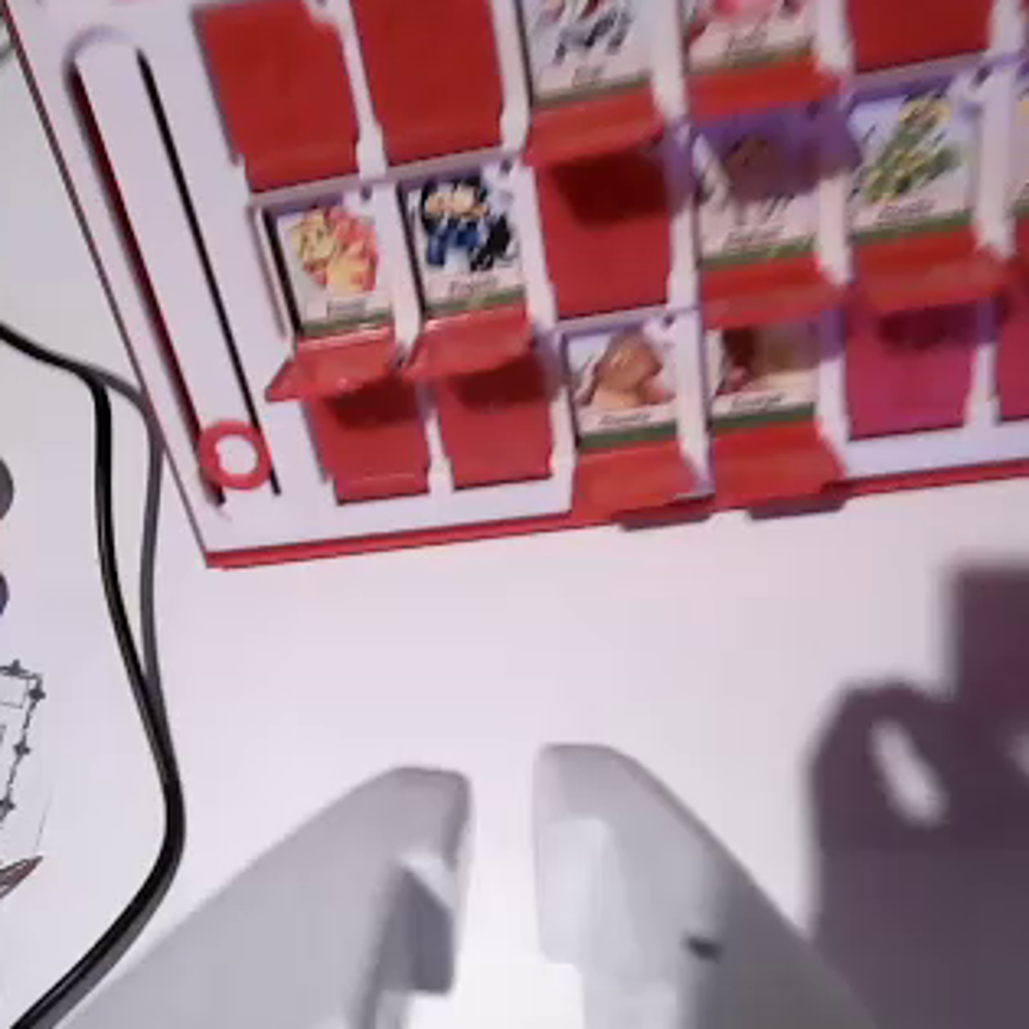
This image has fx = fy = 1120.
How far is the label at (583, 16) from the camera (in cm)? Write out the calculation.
Real size ~ 2.2 cm
Opposite edges: (525, 24), (638, 9)
Size in the image = sqrt((638 - 525)**2 + (24 - 9)**2) = 114 px
Depth = focal length * real size / size in the image = 1120 * 2.2 / 114 = 21.6 cm
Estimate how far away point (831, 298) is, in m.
0.243
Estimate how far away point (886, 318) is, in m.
0.247
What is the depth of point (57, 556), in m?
0.332
